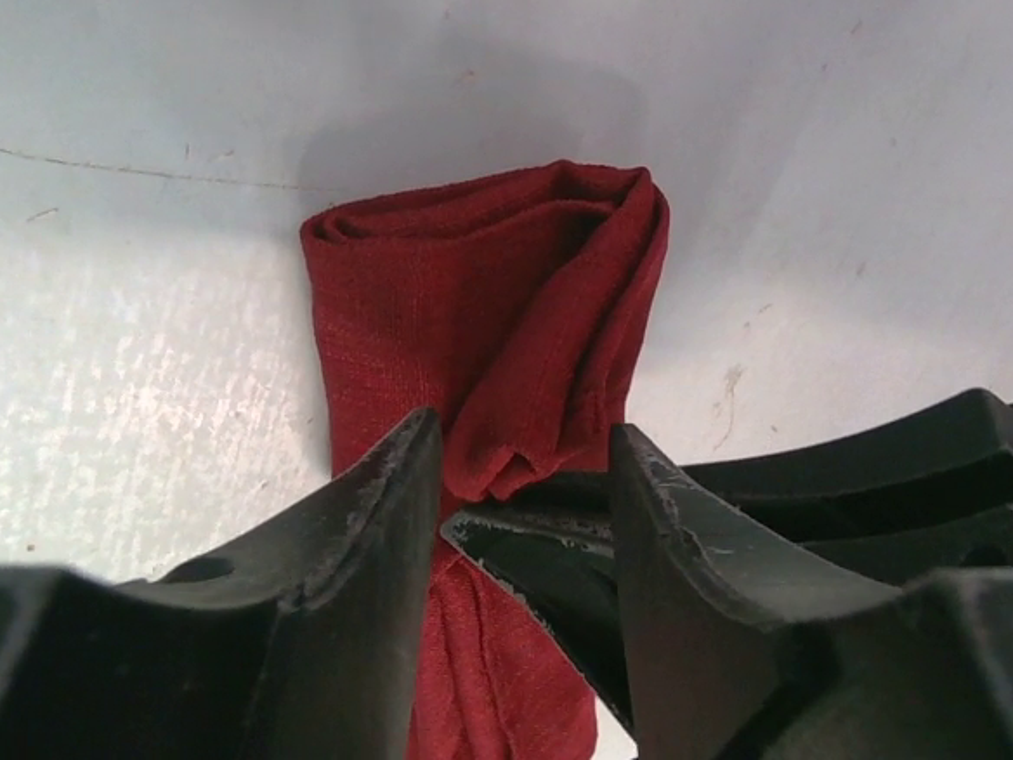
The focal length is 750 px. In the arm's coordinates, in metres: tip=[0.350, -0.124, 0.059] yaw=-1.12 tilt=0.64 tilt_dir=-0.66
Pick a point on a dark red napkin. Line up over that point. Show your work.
Dark red napkin: at (483, 278)
Spot straight below the gripper: (496, 408)
Offset right in the image ≈ 0.008 m
Offset up in the image ≈ 0.021 m
Image right, in the arm's axes = (cos(yaw), sin(yaw)) = (cos(-1.12), sin(-1.12)) = (0.436, -0.900)
Image up, in the arm's axes = (-sin(yaw), cos(yaw)) = (0.900, 0.436)
Move = offset right · image right + offset up · image up = 0.008 · (0.436, -0.900) + 0.021 · (0.900, 0.436) = (0.022, 0.002) m
New position = tip + move = (0.350, -0.124) + (0.022, 0.002) = (0.372, -0.122) m
Length of the move = √(0.022² + 0.002²) = 0.022 m
Lined up to begin with (within 0.02 m)? 0.022 ≥ 0.02, so no
